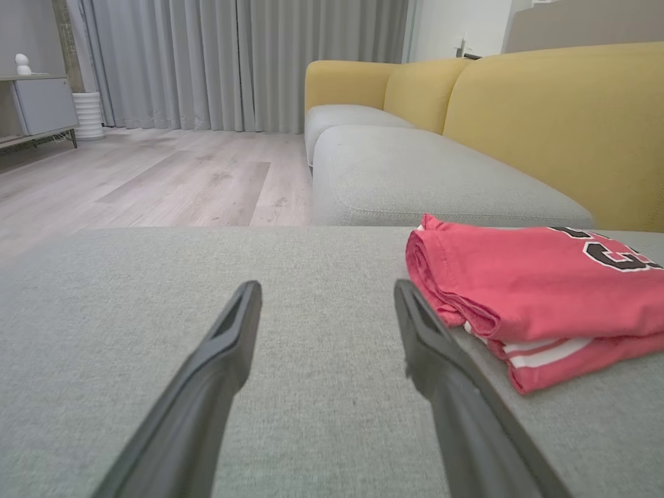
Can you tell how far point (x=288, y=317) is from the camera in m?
The camera is 0.254 m from point (x=288, y=317).
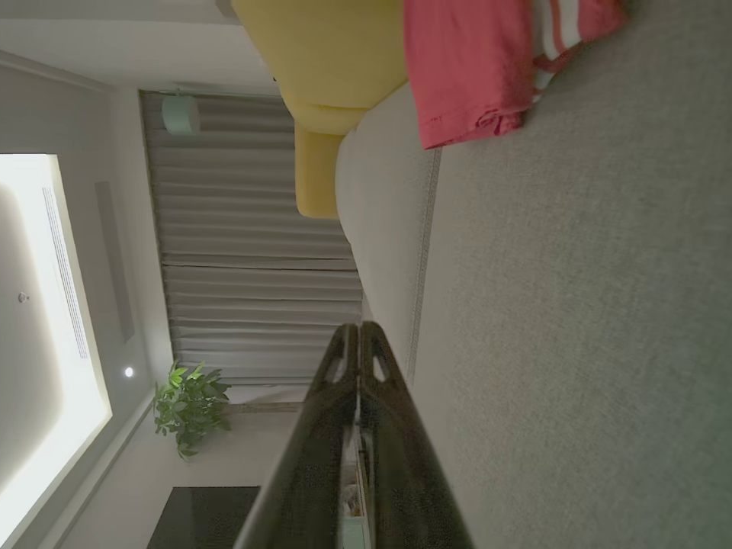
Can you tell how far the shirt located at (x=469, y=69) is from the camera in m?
The camera is 0.205 m from the shirt located at (x=469, y=69).
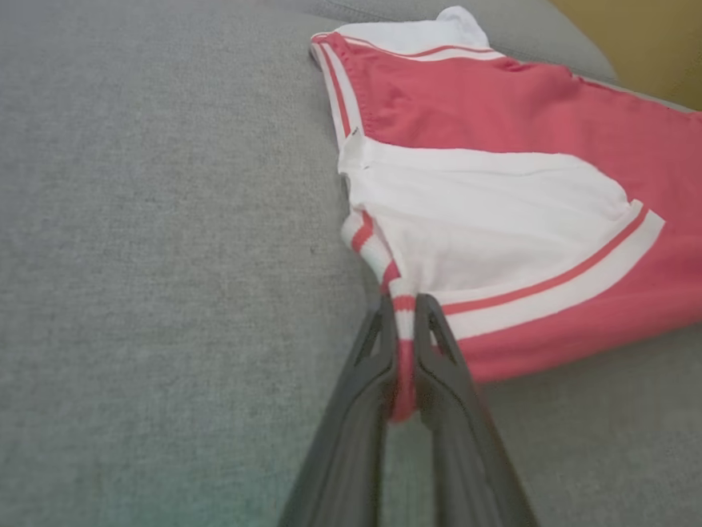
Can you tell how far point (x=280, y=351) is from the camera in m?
The camera is 0.126 m from point (x=280, y=351).
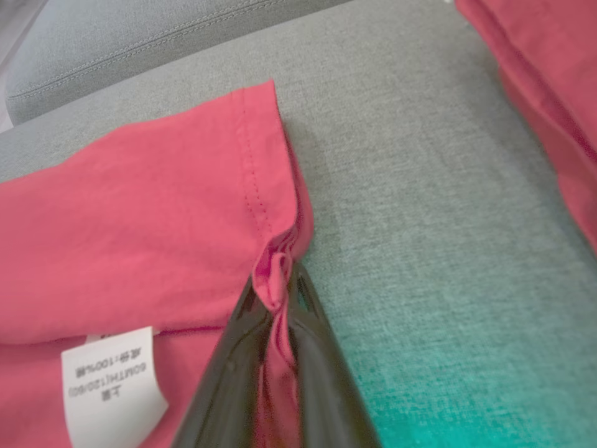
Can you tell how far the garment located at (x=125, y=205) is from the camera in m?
The camera is 0.118 m from the garment located at (x=125, y=205).
